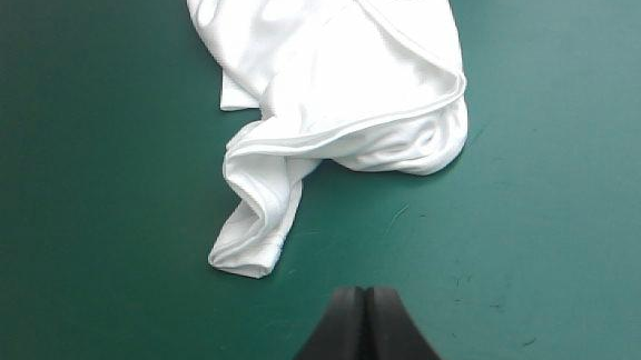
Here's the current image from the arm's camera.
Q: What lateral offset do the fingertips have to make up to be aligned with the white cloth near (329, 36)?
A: left by 2.3 centimeters
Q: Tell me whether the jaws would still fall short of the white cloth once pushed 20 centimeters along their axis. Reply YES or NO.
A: YES
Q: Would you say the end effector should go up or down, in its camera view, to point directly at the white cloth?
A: up
